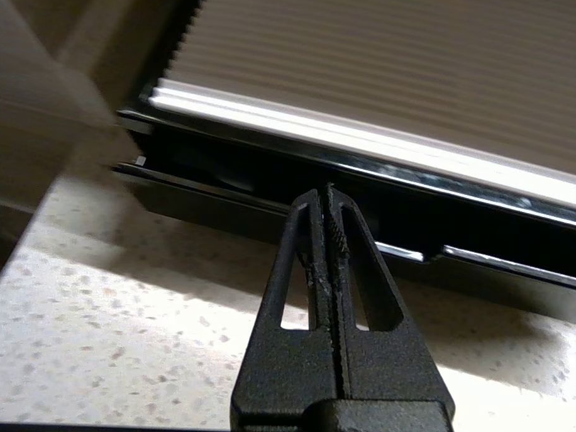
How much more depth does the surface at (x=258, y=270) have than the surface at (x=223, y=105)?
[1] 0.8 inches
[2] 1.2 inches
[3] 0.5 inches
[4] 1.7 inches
[4]
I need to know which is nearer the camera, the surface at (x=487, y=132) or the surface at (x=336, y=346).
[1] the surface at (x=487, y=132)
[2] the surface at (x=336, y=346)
[2]
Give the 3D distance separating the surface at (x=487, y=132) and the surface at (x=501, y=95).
0.7 inches
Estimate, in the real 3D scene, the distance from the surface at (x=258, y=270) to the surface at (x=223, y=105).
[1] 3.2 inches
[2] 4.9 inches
[1]
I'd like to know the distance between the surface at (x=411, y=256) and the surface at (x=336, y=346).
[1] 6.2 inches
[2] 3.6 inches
[2]
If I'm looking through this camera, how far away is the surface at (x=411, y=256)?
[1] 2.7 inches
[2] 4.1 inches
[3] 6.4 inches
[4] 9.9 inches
[3]
